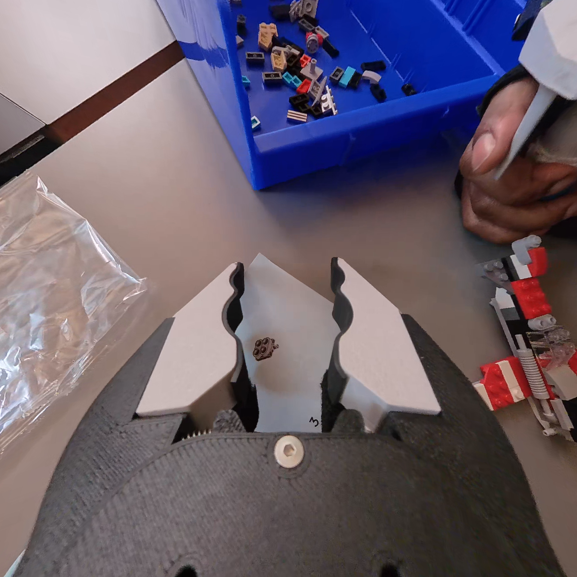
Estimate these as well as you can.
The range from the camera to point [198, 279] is 6 inches.
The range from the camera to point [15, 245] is 6 inches.
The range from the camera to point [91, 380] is 5 inches.
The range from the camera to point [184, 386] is 3 inches.
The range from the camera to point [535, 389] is 6 inches.
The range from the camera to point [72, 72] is 7 inches.
